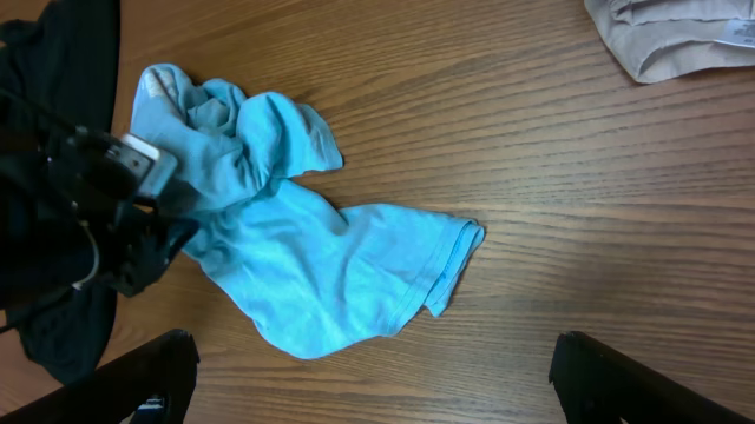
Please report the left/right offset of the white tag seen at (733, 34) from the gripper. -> 20.7 centimetres right
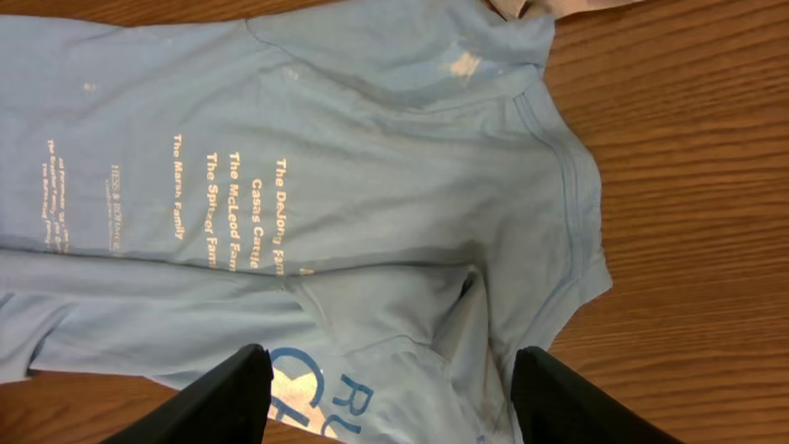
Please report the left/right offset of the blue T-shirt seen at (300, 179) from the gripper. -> 7.3 centimetres left
